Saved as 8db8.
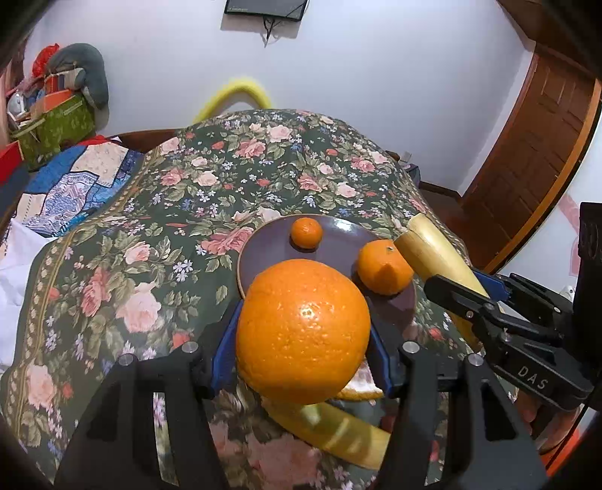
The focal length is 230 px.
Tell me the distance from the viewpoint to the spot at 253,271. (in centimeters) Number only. 22.0
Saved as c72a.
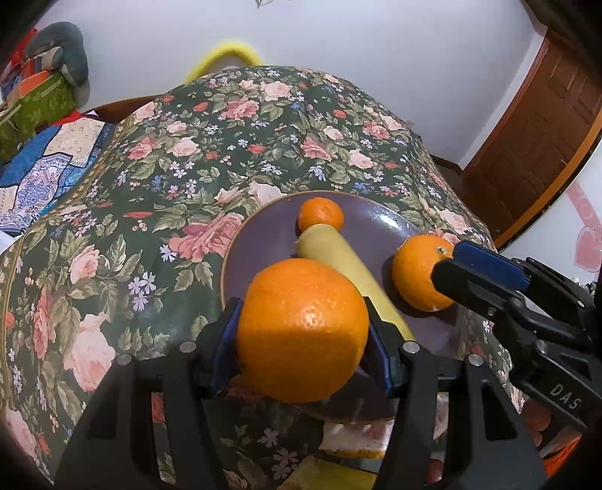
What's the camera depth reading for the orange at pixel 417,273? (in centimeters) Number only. 14.5
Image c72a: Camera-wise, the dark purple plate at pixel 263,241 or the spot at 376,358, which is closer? spot at 376,358
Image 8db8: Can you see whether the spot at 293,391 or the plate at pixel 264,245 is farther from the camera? plate at pixel 264,245
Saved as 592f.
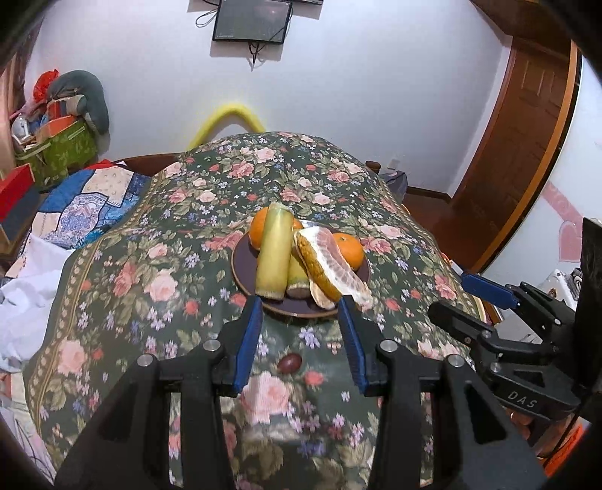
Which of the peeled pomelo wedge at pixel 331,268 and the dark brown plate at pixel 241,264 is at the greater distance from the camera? dark brown plate
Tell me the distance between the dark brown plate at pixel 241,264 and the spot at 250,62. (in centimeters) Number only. 127.0
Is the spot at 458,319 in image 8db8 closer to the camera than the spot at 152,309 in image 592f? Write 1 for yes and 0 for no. 1
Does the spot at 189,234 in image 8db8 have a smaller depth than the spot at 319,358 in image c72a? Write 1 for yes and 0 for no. 0
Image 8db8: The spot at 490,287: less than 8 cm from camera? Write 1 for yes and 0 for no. 0
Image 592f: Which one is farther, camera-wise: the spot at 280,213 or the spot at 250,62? spot at 250,62
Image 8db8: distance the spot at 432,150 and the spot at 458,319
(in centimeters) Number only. 188.0
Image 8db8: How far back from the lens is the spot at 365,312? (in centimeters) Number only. 8.5
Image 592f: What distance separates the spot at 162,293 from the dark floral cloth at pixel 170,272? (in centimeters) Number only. 3.5
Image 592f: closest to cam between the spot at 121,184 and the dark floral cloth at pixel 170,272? dark floral cloth at pixel 170,272
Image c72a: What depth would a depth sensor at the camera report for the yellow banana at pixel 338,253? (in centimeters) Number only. 14.3
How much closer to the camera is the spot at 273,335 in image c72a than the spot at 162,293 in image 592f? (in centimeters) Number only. 16.2
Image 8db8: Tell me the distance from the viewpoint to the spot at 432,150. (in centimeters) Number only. 154.1
